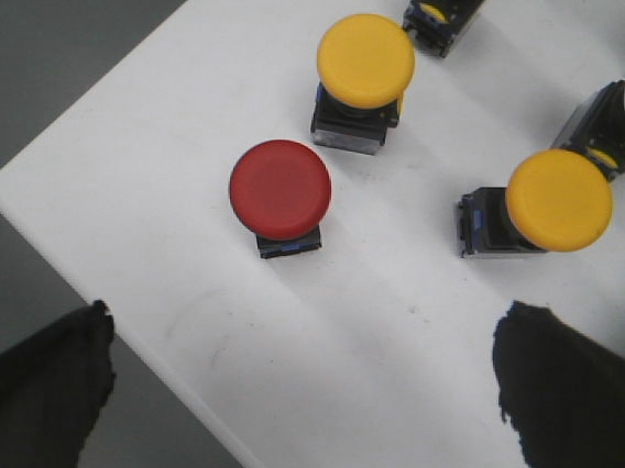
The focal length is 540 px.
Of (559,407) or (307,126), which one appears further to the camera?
(307,126)

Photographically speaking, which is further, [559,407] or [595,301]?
[595,301]

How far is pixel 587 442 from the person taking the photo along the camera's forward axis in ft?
0.255

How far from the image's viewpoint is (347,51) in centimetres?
20.5

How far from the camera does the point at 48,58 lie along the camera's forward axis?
1.049 m

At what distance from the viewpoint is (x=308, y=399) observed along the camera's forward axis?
256mm

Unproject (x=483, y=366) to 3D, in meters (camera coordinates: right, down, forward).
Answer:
(0.081, 0.063, 0.260)

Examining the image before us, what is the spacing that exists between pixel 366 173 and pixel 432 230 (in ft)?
0.144

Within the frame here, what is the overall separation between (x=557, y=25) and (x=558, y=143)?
71mm

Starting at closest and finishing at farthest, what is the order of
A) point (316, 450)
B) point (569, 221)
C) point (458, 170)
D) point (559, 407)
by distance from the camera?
point (559, 407) < point (569, 221) < point (316, 450) < point (458, 170)

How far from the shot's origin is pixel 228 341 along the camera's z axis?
0.260 meters

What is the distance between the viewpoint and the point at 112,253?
26.5 centimetres

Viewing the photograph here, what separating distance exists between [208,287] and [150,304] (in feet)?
0.094

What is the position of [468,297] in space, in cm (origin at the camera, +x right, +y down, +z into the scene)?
(7.6, 3.1, 26.5)

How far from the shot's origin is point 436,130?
0.915 feet

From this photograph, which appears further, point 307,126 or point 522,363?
point 307,126

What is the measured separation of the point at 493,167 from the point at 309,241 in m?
0.108

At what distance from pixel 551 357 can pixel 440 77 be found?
0.223 m

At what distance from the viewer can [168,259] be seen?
0.869 ft

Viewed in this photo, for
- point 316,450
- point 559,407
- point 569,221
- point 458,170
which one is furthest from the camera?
point 458,170

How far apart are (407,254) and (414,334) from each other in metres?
0.039

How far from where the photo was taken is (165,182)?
271 mm

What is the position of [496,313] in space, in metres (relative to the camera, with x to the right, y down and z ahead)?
(0.089, 0.038, 0.264)
